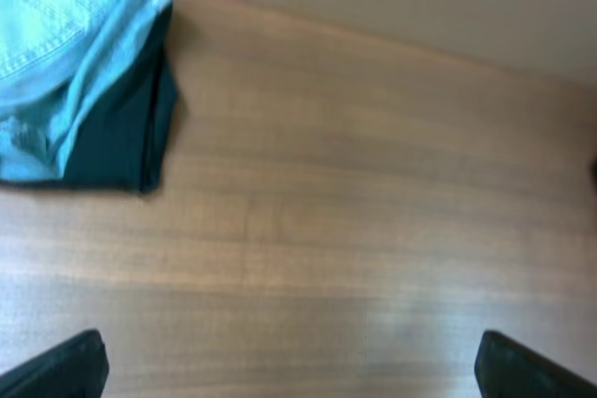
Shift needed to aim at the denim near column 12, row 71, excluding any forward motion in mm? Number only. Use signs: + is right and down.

(-235, -40)

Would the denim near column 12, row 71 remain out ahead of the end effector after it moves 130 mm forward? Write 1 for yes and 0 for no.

1

